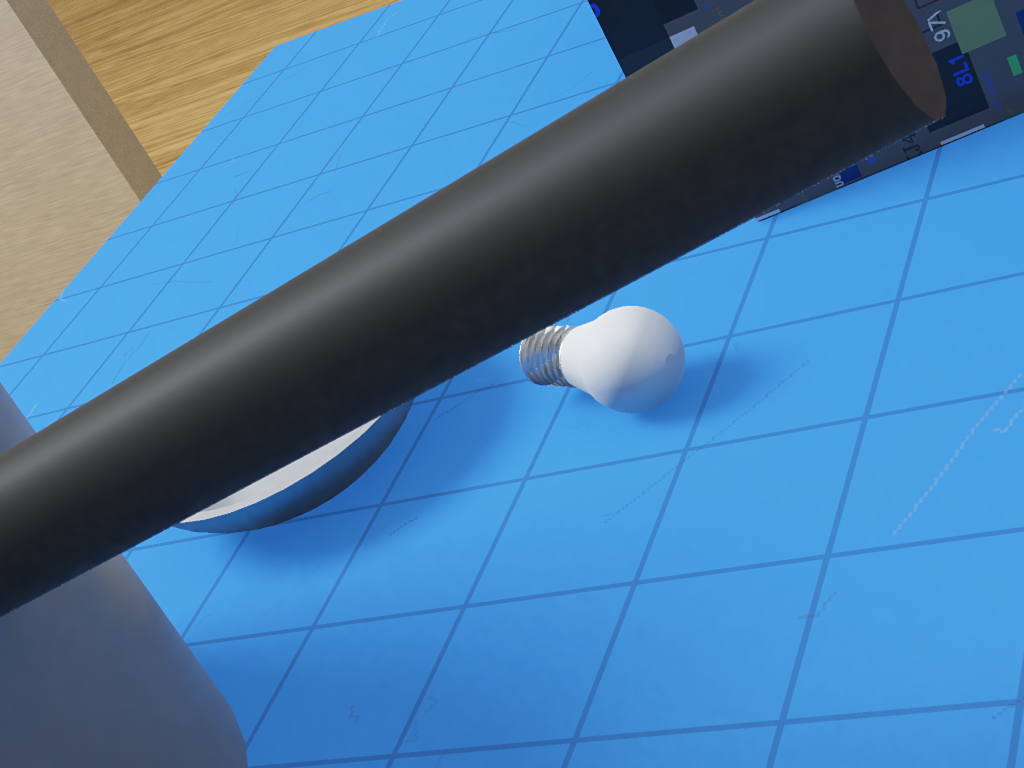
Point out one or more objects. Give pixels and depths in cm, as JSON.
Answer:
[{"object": "bulb", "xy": [610, 358], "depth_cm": 37.1}]

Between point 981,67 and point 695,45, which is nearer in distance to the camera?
point 695,45

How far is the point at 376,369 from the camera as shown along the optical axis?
0.737 ft

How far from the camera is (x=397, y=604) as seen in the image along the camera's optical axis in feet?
1.21

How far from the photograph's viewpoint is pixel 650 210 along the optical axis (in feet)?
0.66

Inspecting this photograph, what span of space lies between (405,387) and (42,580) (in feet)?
0.24

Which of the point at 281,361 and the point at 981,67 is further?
the point at 981,67

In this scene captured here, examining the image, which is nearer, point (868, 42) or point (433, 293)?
point (868, 42)

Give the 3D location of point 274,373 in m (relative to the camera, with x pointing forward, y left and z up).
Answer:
(0.230, 0.031, 0.001)

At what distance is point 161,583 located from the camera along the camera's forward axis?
1.396 ft

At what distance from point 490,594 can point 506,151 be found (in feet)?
0.52

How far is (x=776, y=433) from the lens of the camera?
13.97 inches

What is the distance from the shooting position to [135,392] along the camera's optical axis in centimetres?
24.5

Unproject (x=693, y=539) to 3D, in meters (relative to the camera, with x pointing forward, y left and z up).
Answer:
(0.339, -0.035, -0.030)

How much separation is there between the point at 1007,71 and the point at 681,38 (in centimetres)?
7.5

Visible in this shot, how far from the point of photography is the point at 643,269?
0.21 m

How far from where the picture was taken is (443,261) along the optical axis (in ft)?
0.71

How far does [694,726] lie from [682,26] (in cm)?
17.6
